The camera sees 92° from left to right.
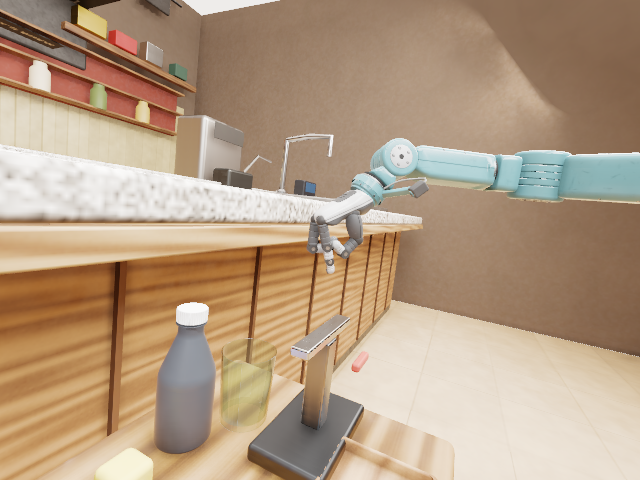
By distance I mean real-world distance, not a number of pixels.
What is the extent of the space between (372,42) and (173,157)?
11.463ft

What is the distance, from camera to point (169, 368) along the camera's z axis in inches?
14.19

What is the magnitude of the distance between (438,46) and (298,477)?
454.8cm

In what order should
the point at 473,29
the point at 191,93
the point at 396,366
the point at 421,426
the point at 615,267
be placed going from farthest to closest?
the point at 191,93, the point at 473,29, the point at 615,267, the point at 396,366, the point at 421,426

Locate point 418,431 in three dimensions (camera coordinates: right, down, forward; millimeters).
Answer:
(145, 282, 457)

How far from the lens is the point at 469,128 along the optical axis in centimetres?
366.7

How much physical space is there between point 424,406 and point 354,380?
0.449m

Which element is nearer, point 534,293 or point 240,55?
point 534,293

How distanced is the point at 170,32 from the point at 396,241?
15.564ft

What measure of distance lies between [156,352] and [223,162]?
2.412 metres

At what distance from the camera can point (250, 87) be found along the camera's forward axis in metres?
4.936

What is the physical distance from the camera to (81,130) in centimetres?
386.4

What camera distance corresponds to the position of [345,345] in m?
2.272

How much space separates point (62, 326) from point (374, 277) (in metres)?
2.406

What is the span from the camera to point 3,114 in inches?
126.47

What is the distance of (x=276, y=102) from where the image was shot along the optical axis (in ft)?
15.581

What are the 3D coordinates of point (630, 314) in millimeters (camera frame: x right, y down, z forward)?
(3139, 753, 3137)

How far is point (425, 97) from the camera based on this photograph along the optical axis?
385.4 centimetres

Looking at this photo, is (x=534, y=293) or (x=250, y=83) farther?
(x=250, y=83)

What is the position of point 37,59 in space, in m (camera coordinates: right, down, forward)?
(-2.922, -1.867, 3.210)

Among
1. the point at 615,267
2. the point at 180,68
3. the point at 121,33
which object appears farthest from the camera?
the point at 180,68

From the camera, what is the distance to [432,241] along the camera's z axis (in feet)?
12.785

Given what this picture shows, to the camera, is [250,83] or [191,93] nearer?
[250,83]
